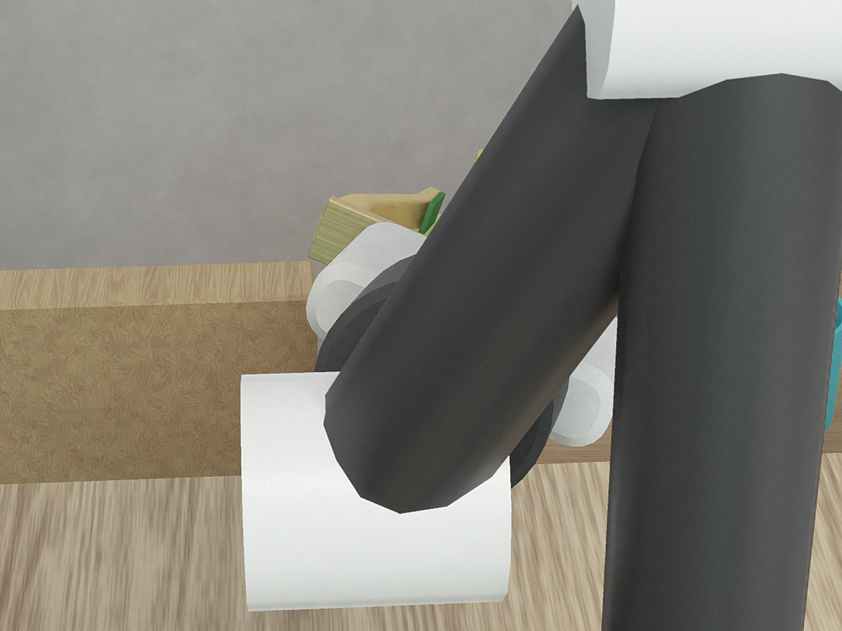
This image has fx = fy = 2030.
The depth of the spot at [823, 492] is 46.1 inches.
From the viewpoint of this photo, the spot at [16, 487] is 45.9 inches away.
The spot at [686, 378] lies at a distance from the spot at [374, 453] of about 3.5 inches.
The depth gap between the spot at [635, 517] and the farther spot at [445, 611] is 26.1 inches.
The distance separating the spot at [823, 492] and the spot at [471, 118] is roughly 59.2 inches.
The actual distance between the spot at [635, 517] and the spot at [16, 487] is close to 31.5 inches.
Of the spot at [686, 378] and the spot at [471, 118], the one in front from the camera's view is the spot at [686, 378].
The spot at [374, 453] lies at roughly 17.9 inches from the camera.
